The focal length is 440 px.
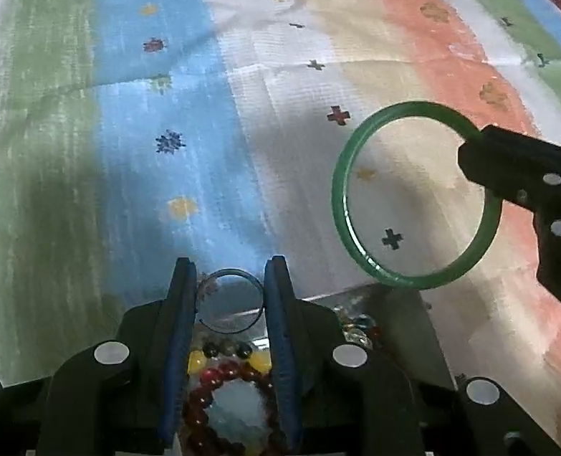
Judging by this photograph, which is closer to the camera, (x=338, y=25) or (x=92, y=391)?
(x=92, y=391)

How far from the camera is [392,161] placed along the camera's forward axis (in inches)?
13.90

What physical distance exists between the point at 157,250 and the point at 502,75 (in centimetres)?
41.6

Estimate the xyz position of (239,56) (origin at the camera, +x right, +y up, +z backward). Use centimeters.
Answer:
(-3.5, 15.4, -37.5)

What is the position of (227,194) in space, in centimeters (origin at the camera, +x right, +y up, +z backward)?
(-3.8, 2.4, -31.7)

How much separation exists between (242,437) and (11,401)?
19.9 cm

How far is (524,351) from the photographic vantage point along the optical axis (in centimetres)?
29.4

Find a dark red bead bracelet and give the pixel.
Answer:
(215, 410)

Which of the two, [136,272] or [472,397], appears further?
[136,272]

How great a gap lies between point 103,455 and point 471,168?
6.38 inches

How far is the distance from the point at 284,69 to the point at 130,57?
14.1 cm

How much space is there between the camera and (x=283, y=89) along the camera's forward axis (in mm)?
366

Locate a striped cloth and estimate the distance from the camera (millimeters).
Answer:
[79, 123], 317 millimeters

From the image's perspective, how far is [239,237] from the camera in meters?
0.304

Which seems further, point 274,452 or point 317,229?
point 317,229

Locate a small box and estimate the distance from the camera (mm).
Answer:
[408,324], 248 mm

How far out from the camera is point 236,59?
37.3 centimetres

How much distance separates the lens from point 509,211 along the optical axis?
1.162 ft

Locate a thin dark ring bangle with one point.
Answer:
[222, 274]

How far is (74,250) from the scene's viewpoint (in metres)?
0.273

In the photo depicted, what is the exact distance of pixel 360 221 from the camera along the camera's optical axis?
325mm
